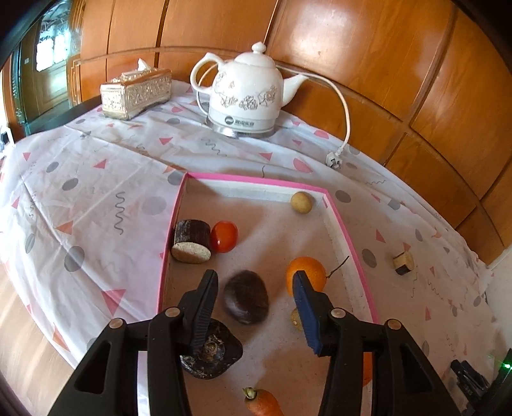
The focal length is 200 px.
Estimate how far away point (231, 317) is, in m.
0.149
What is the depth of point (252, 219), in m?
0.223
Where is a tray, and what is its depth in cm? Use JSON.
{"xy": [278, 361], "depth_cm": 13.2}
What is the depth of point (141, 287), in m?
0.146
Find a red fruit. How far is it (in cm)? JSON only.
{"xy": [223, 237], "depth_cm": 17.3}
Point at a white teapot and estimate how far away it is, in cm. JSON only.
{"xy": [248, 93], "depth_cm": 28.7}
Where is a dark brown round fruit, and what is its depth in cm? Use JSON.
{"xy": [246, 296], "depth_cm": 13.9}
